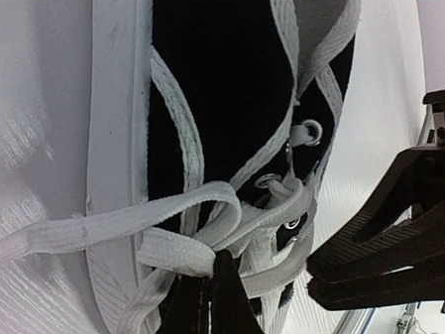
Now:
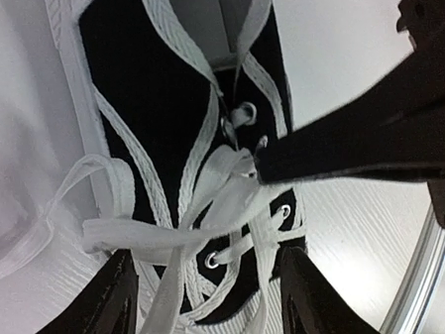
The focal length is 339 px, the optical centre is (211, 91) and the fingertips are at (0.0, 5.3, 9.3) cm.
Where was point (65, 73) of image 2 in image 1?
[95, 28]
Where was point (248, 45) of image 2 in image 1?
[329, 57]
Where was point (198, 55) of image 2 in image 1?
[296, 49]
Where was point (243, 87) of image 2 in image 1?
[310, 102]
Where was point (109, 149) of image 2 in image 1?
[148, 135]
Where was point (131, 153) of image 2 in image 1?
[183, 147]
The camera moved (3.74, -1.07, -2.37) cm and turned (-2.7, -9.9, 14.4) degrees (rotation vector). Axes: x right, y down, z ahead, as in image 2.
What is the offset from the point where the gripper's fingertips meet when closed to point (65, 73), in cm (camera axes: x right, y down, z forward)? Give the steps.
In image 1: (95, 28)
Lens distortion: significant, but it mostly cancels in the depth
Corrected for the turn = (95, 28) rotated by (2.7, 9.9, -14.4) degrees = (143, 37)
Shift in x = 143 - 65 = 78 px
Pixels from centre = 143 - 211 = -68 px
Depth = (focal length · move right - pixels from centre · move ahead) / shift = (339 · 3.74 - (-68) · (-2.37)) / 78 = (1267.86 - 161.16) / 78 = 1106.7 / 78 = 14.2 cm
Right of the camera ≈ -6.5 cm
Down from the camera ≈ -0.8 cm
Offset = (right, down, depth) - fingertips = (-6.5, -0.8, 14.2) - (0.0, 5.3, 9.3) = (-6.5, -6.1, 4.9) cm
Between the fingers? no
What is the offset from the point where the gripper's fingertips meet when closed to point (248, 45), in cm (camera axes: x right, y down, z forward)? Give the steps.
In image 1: (329, 57)
Lens distortion: small
Corrected for the turn = (329, 57) rotated by (2.7, 9.9, -14.4) degrees = (384, -1)
Shift in x = 384 - 248 = 136 px
Pixels from centre = 384 - 211 = 173 px
Depth = (focal length · move right - pixels from centre · move ahead) / shift = (339 · 3.74 - 173 · (-2.37)) / 136 = (1267.86 - (-410.01)) / 136 = 1677.87 / 136 = 12.3 cm
Right of the camera = (x - centre x) · depth / focal length = (248 - 211) · 12.3 / 339 = 1.3 cm
Down from the camera = (y - centre y) · depth / focal length = (45 - 91) · 12.3 / 339 = -1.7 cm
Offset = (right, down, depth) - fingertips = (1.3, -1.7, 12.3) - (0.0, 5.3, 9.3) = (1.3, -7.0, 3.0) cm
Between the fingers? no
